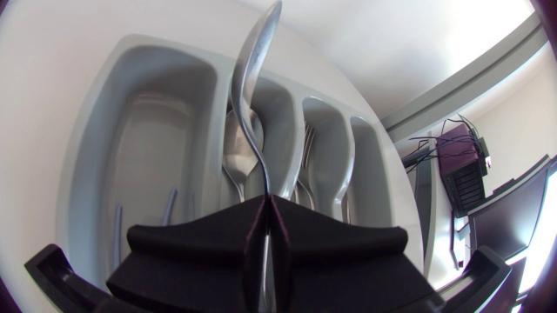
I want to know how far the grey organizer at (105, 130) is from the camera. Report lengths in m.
0.104 metres
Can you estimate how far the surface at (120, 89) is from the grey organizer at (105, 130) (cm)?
3.4 centimetres
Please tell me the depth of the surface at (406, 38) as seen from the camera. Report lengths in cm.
39.5 centimetres
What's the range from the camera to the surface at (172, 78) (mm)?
135 millimetres
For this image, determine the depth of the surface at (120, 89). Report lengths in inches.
4.5 inches
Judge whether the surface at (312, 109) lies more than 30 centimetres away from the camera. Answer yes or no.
No
